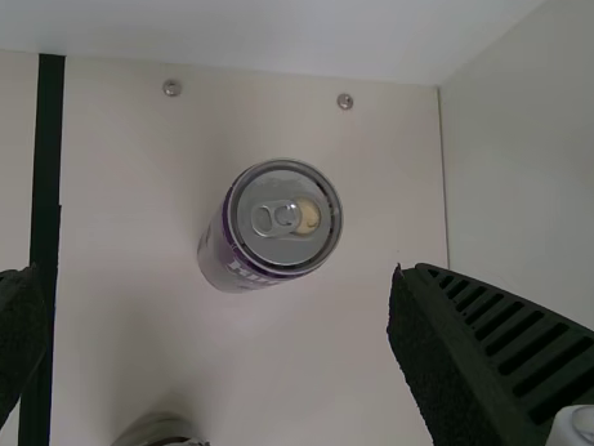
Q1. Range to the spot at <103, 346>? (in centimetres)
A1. 33.7 centimetres

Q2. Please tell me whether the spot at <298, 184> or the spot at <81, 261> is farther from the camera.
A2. the spot at <81, 261>

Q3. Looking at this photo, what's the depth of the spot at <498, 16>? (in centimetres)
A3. 35.5 centimetres

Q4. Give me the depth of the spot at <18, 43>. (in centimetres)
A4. 34.9 centimetres

